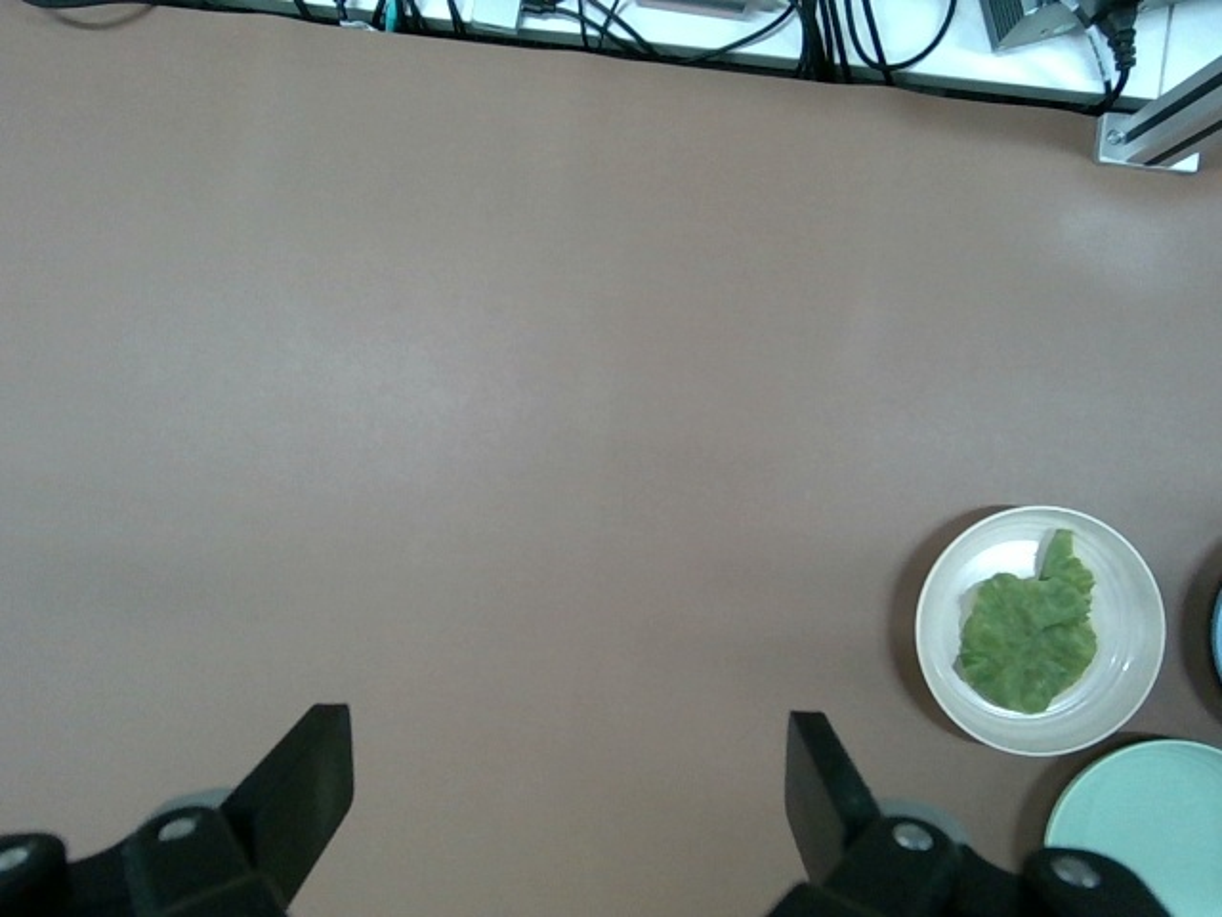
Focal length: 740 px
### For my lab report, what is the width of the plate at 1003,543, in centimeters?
I'd say 19.2 cm.

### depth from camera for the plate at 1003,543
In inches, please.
Looks like 23.4 in.

